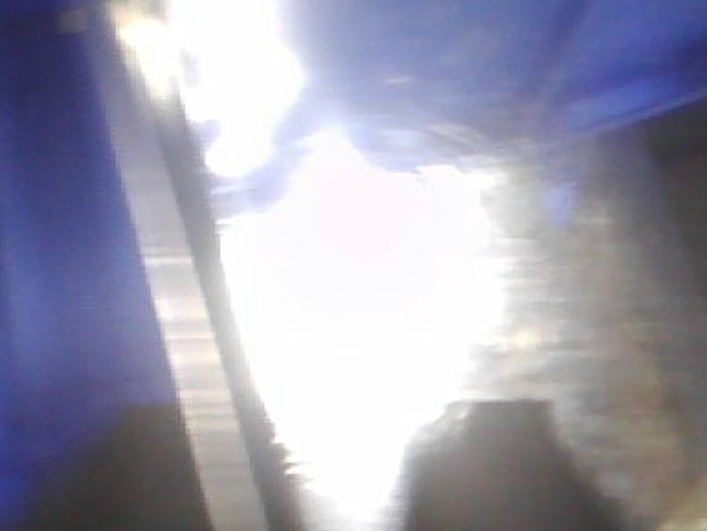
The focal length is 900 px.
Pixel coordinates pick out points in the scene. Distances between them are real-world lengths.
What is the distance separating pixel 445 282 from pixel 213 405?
0.431 feet

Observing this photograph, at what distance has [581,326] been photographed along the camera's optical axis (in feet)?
0.882

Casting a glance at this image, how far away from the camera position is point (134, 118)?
0.146 meters

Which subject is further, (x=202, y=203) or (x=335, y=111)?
(x=335, y=111)

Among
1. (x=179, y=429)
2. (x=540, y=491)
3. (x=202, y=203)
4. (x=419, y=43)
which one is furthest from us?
(x=419, y=43)

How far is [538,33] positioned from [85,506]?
0.183 metres

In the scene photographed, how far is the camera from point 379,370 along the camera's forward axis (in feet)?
0.803

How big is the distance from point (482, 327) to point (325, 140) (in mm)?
69

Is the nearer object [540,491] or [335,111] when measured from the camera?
[540,491]

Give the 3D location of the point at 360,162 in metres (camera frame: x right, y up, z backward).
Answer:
(0.002, 0.031, -0.267)

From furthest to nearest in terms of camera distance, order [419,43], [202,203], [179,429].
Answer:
[419,43]
[202,203]
[179,429]

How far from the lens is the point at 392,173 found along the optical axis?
26.8 cm

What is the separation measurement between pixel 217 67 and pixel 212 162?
0.090 ft

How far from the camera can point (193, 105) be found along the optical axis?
0.169 m

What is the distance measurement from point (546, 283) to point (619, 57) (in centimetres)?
7.0

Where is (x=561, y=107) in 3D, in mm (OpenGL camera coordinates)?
(64, 49, -281)

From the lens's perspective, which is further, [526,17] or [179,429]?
[526,17]

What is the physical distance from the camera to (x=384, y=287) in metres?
0.254

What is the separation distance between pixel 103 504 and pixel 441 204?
18.8cm

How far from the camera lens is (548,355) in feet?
0.862

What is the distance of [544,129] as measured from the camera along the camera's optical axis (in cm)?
28.1

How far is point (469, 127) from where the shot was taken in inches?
10.77

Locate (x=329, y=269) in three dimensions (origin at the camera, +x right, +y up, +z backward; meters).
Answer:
(-0.007, -0.001, -0.254)
